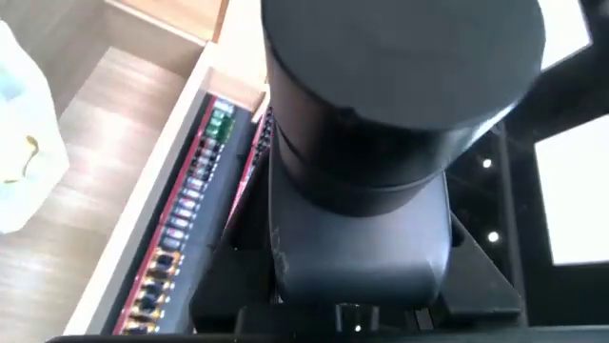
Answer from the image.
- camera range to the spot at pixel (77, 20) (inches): 27.6
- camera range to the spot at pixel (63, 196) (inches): 25.6
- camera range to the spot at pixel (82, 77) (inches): 29.7
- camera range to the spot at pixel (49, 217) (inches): 24.7
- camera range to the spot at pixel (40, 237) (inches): 24.0
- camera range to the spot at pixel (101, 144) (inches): 28.3
